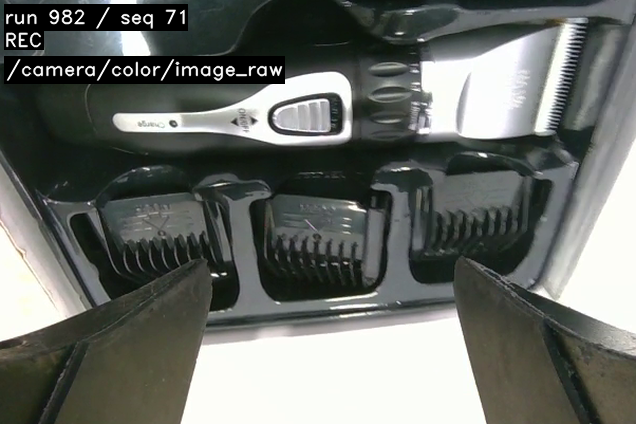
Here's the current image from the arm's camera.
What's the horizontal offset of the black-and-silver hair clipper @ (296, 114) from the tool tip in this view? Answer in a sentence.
It comes to 0.4 inches left.
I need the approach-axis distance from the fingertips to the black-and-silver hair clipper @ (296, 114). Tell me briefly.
0.9 inches along the approach axis.
